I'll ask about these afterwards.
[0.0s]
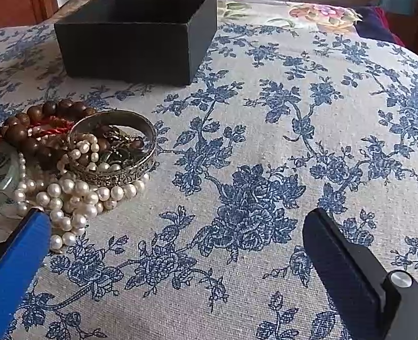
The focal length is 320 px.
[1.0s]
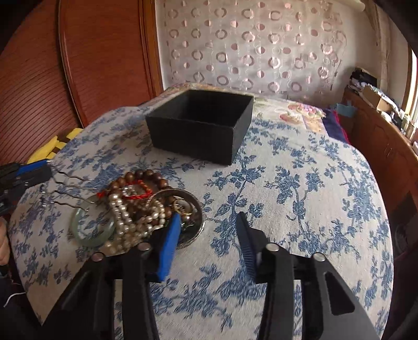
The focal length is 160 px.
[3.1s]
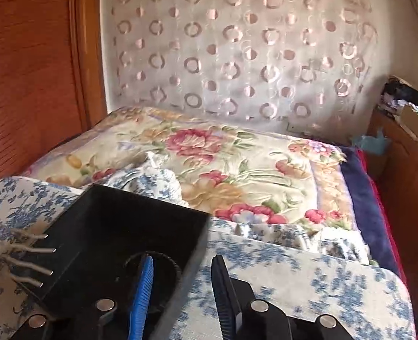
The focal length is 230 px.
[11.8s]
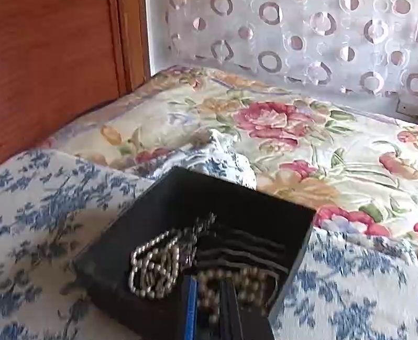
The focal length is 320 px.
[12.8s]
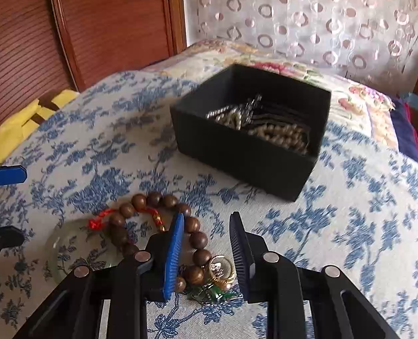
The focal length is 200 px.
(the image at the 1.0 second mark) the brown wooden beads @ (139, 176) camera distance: 189 millimeters
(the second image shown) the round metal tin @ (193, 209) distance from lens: 154 millimeters
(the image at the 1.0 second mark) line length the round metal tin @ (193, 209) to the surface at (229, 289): 82 millimeters
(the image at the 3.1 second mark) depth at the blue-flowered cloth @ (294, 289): 187 millimeters
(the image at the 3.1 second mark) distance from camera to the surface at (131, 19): 1663 millimeters
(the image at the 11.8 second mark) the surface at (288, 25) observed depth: 1797 millimeters
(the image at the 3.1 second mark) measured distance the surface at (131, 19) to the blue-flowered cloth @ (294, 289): 2222 millimeters
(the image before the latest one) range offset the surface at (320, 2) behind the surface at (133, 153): 721 millimeters
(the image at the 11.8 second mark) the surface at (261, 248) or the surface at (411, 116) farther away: the surface at (411, 116)
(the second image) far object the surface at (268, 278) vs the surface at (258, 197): the surface at (258, 197)
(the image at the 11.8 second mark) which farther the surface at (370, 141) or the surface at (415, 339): the surface at (370, 141)
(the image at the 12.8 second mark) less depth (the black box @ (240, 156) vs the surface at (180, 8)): the black box @ (240, 156)
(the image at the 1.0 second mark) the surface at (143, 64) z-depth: 993 millimeters
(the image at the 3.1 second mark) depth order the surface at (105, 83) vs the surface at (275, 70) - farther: the surface at (105, 83)
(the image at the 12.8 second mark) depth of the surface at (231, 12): 1574 millimeters
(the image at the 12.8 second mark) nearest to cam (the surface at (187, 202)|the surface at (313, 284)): the surface at (313, 284)
